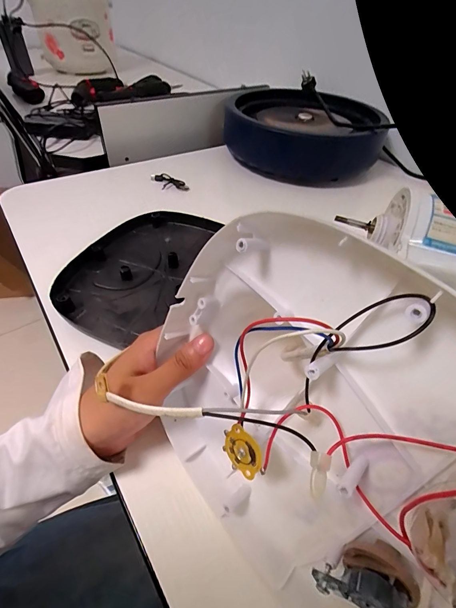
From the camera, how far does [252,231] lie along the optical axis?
0.560 feet

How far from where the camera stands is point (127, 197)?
2.095 feet

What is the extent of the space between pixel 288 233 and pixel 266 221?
0.01 meters

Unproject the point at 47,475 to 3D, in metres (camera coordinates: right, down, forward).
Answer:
(-0.117, 0.111, 0.208)

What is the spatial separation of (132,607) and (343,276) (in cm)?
43.4

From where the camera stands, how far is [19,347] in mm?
1201

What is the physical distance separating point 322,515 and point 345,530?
0.046 ft

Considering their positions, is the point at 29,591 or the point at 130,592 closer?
the point at 29,591

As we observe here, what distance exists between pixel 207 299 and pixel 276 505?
143 millimetres

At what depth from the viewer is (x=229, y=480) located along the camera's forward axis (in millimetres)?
227

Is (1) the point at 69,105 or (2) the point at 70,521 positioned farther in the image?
(1) the point at 69,105

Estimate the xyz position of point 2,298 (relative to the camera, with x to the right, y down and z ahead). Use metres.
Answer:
(-0.902, -0.022, 1.280)

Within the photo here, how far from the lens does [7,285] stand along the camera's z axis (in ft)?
4.12

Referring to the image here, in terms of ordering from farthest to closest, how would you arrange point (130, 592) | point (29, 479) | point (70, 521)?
point (70, 521), point (130, 592), point (29, 479)

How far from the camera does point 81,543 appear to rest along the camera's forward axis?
0.37m

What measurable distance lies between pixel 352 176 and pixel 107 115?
0.46 m

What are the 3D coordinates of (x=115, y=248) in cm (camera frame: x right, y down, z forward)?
(-14.5, -7.1, 40.9)

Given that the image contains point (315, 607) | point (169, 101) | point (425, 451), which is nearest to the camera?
point (425, 451)

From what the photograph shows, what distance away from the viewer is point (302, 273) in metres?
0.17

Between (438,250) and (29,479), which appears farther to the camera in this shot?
(438,250)

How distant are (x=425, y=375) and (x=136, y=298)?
28.3cm

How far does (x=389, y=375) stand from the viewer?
0.15 m

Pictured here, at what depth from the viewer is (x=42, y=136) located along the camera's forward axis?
0.65 metres
